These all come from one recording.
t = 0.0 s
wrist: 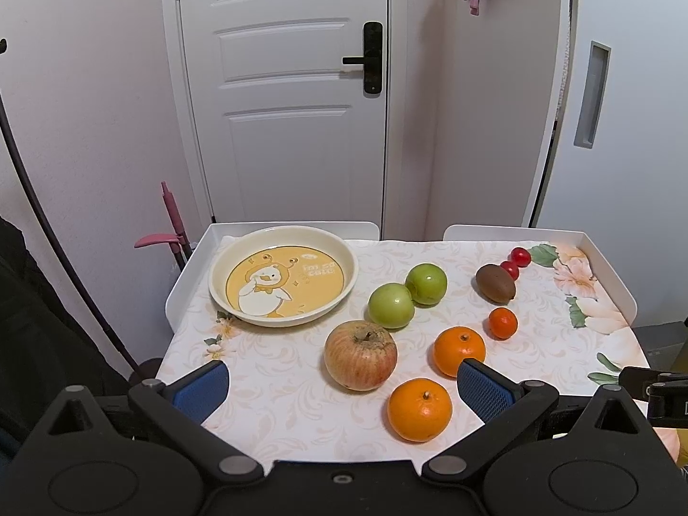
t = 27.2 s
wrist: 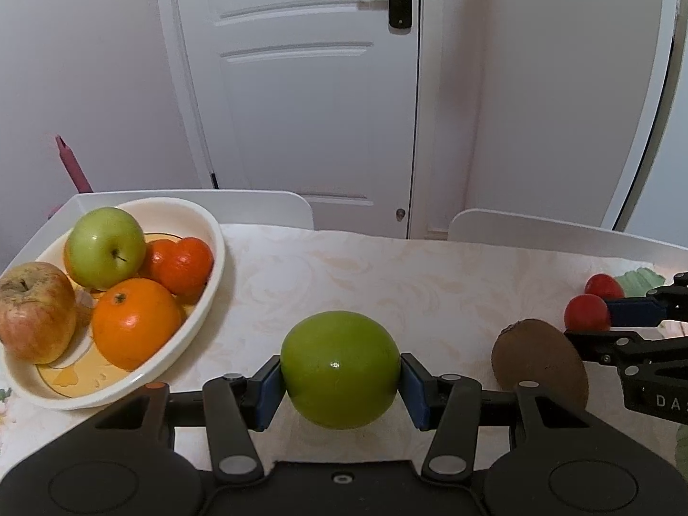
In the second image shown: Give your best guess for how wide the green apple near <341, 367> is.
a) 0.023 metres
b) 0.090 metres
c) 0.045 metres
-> c)
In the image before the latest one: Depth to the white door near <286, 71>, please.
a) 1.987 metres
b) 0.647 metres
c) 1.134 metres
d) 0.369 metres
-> c)
